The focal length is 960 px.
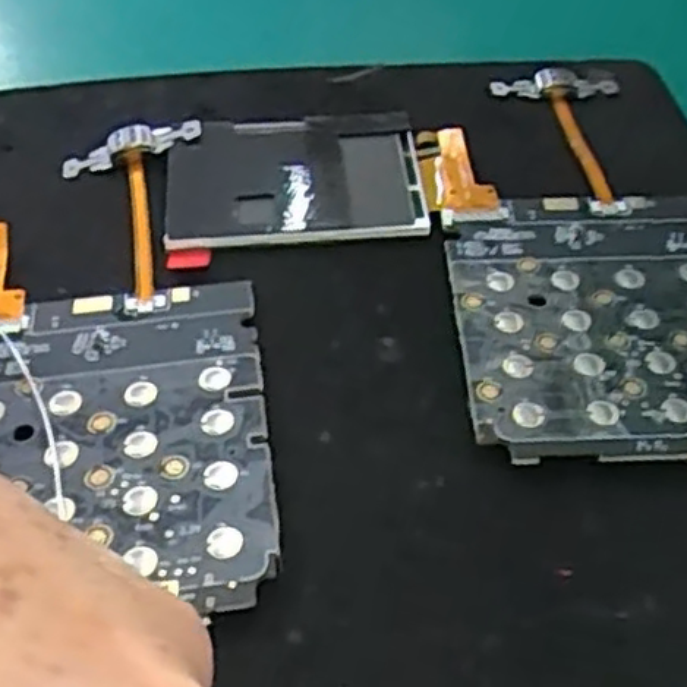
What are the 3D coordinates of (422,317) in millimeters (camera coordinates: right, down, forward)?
(17, -6, 204)

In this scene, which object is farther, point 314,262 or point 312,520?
point 314,262

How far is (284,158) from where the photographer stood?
0.774 ft

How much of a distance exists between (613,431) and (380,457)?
44 millimetres

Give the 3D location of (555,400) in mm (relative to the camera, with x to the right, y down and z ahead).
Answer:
(41, 11, 183)

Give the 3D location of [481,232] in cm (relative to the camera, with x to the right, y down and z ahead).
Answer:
(3.2, -2.6, 21.8)

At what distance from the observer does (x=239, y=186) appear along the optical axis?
23.0cm

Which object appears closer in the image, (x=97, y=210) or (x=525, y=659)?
(x=525, y=659)

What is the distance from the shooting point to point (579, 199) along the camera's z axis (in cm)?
22.5

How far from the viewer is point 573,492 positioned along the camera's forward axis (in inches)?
6.82

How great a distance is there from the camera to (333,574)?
16.3 centimetres

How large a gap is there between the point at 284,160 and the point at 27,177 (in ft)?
0.217

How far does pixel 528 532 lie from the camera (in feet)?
0.553

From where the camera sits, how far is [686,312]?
0.199 m

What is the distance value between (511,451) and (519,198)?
0.076 meters

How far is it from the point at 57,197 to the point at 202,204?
0.042m

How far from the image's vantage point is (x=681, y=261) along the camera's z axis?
21.1 centimetres

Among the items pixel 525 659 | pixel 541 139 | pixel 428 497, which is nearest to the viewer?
pixel 525 659

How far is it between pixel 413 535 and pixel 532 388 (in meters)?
0.038

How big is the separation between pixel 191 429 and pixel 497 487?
0.189ft

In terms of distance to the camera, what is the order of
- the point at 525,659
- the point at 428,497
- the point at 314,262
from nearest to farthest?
the point at 525,659 → the point at 428,497 → the point at 314,262

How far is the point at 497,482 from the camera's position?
175mm

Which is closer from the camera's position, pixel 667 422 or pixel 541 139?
pixel 667 422
